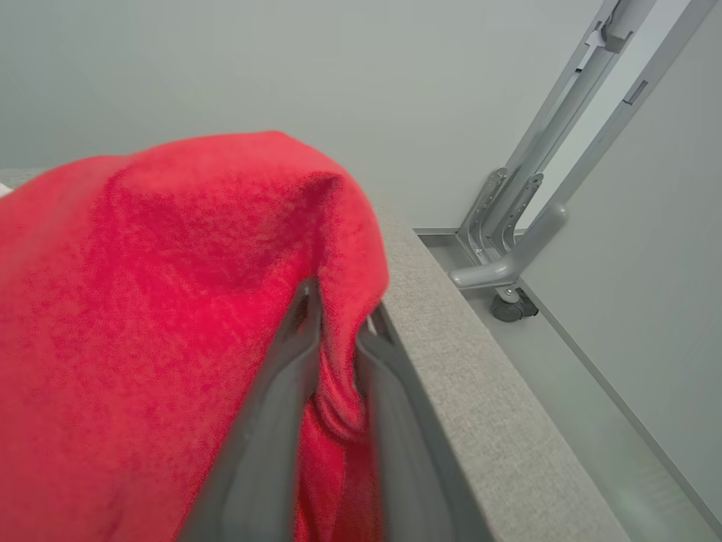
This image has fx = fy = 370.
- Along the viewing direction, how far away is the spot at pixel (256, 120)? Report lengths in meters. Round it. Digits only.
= 0.53
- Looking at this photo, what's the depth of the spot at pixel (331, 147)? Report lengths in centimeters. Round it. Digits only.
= 60
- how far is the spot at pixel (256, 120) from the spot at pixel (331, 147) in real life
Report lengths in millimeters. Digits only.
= 127
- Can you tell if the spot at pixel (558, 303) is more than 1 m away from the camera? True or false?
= False.
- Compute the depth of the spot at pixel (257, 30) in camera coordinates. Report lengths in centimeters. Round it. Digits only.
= 45
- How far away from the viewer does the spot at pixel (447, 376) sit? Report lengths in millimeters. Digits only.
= 216
